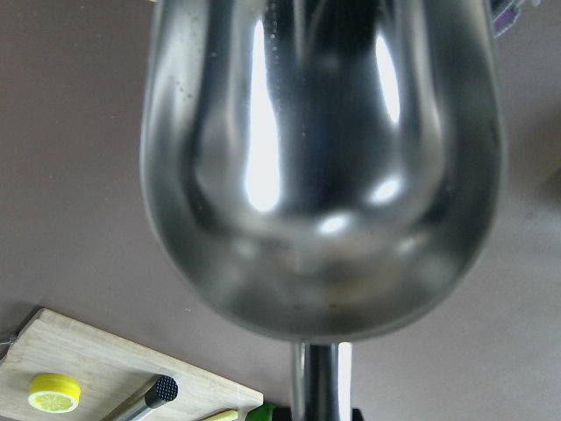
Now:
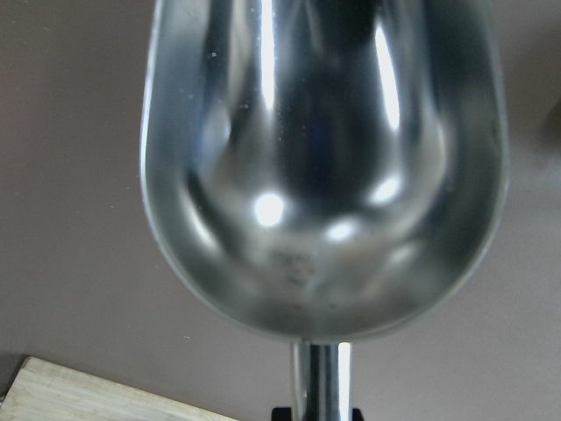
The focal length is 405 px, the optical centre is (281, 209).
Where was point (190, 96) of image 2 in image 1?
moved
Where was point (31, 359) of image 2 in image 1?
[45, 311]
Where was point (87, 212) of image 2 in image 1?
[115, 200]
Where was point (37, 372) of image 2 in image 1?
[50, 323]
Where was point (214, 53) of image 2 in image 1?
moved
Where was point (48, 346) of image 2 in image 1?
[61, 301]
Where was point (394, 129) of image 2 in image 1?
moved
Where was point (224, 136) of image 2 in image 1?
moved
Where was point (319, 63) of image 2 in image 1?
moved
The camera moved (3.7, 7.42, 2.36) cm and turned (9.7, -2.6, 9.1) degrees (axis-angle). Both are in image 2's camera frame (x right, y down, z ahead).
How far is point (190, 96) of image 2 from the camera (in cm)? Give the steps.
In image 1: it moved, so can't triangulate
Depth by eye: about 14.1 cm
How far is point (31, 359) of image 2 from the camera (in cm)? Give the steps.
In image 1: (45, 311)
Lens distortion: small
With the camera's turn undone = (45, 311) rotated by (-9.7, 2.6, -9.1) degrees = (79, 421)
Disparity in y = 421 - 359 = 62 px
Pixels from centre = 421 - 209 = 212 px
Depth = (focal length * move down - pixels from centre * move ahead) / disparity = (405 * 7.42 - 212 * 2.36) / 62 = (3005.1 - 500.32) / 62 = 2504.78 / 62 = 40.4 cm
